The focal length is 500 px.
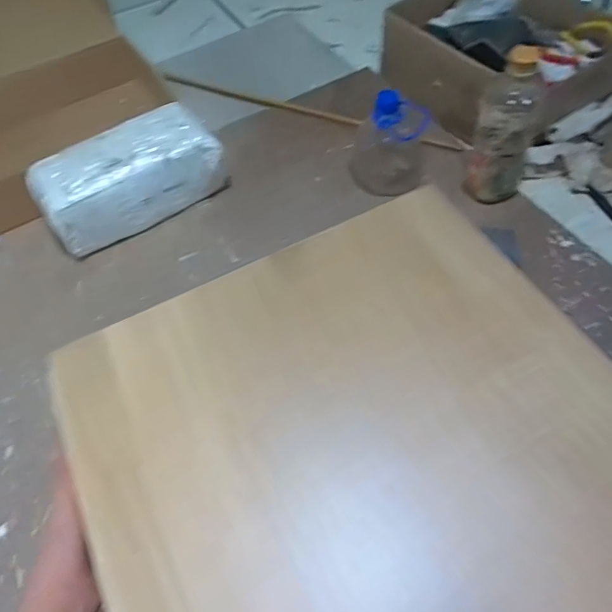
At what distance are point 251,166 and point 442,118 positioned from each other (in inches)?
12.87

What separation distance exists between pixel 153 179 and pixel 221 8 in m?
0.648

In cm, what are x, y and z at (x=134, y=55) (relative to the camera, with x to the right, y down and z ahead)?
(-29.8, -43.5, 86.9)

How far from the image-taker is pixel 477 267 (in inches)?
17.96

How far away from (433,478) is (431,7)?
819 mm

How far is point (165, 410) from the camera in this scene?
0.401 metres

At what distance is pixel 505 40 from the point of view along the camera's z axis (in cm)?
80.7

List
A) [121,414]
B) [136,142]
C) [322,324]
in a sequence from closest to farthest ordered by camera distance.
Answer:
[121,414] < [322,324] < [136,142]

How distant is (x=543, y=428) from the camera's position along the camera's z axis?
36.8 cm

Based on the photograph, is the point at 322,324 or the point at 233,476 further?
the point at 322,324

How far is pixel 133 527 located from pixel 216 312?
0.612ft

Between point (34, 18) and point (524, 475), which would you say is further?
point (34, 18)

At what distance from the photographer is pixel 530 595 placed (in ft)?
1.015

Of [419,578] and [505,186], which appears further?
[505,186]

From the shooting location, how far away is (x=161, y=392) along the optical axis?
0.411 m

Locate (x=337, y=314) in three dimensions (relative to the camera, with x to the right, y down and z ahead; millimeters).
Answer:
(29, 8, 453)

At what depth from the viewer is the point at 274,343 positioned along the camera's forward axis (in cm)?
44.4

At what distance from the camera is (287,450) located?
0.378 m

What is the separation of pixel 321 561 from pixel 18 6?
982 mm

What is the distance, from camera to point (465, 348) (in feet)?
1.351

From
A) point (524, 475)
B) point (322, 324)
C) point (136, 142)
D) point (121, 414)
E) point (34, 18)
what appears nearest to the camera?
point (524, 475)

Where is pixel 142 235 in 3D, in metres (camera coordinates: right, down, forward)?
(-0.240, -0.104, 0.737)

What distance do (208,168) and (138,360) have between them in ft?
1.216
